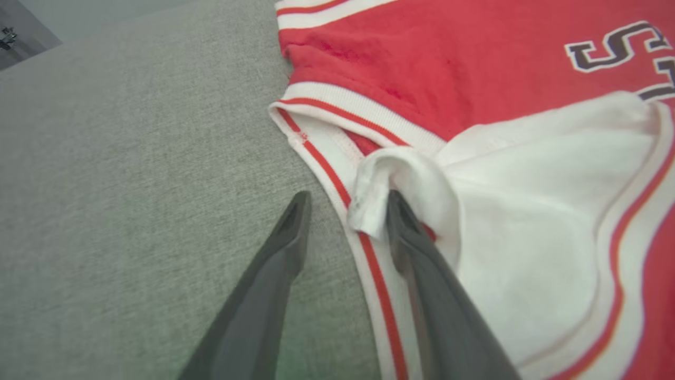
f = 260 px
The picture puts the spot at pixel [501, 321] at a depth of 8cm.
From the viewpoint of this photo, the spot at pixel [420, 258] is 7cm away.
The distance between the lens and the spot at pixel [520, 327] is 8cm.
